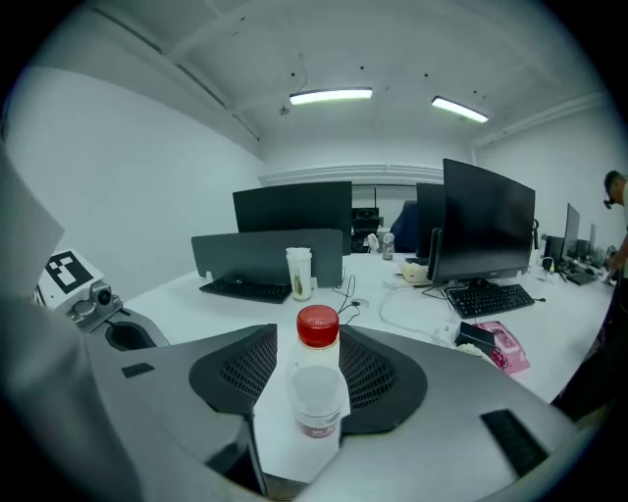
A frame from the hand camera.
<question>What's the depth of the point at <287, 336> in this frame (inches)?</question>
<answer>14.4 inches</answer>
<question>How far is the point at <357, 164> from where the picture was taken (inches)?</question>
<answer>100.1 inches</answer>
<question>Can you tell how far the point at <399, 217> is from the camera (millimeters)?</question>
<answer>1126 millimeters</answer>
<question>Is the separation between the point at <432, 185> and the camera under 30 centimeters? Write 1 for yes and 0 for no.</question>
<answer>0</answer>
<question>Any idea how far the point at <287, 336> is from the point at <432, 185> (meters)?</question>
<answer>0.855 meters</answer>
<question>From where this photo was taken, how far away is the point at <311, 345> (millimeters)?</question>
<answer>98 millimeters</answer>
